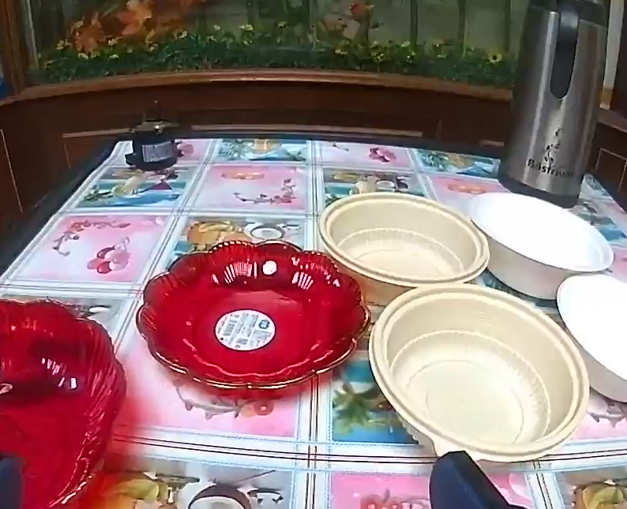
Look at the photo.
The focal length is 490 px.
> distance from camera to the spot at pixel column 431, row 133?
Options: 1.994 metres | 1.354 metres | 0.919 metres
1.354 metres
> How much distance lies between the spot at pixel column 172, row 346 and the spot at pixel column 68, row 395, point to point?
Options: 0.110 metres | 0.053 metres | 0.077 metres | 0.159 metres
0.077 metres
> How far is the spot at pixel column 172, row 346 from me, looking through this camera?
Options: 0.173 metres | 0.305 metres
0.305 metres
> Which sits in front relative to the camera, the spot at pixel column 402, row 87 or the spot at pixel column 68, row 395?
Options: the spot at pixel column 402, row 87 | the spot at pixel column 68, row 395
the spot at pixel column 68, row 395
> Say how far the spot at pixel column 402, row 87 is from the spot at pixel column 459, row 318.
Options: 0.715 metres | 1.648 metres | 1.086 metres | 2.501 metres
1.086 metres
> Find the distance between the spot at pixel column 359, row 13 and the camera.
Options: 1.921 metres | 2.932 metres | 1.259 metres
1.259 metres
